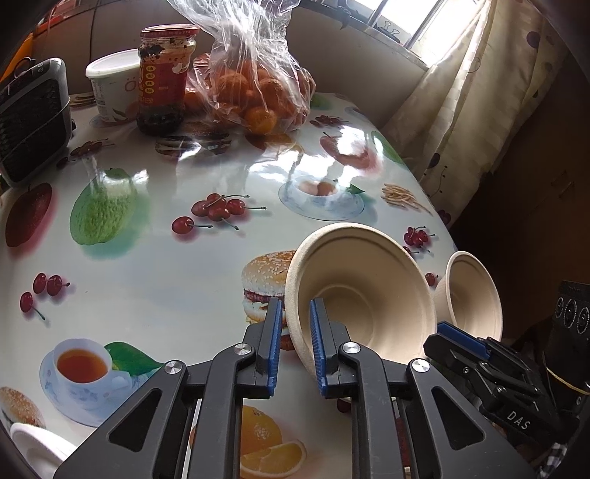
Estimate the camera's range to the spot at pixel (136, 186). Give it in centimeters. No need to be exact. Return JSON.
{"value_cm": 17}
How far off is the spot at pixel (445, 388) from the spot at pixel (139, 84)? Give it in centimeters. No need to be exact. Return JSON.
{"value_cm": 33}
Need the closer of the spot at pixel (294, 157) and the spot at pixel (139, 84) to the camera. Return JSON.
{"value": "spot at pixel (139, 84)"}
